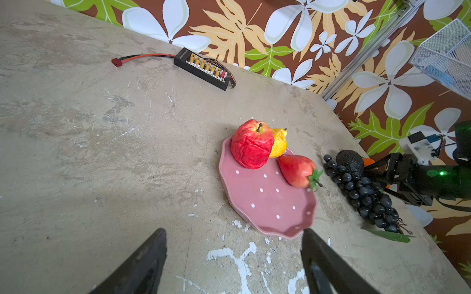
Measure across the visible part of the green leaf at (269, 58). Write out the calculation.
Real size ~ 8.6 cm
Opposite edges: (269, 48), (271, 72)
Apparent size = sqrt((271 - 269)**2 + (72 - 48)**2) = 24 px
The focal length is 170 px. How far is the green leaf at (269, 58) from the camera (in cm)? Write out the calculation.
Distance = focal length * real size / apparent size = 170 * 8.6 / 24 = 60.9 cm
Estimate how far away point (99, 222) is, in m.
0.173
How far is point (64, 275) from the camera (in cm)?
14.3
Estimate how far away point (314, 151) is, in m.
0.453
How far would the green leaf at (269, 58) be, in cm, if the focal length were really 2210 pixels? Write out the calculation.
Distance = focal length * real size / apparent size = 2210 * 8.6 / 24 = 791.9 cm
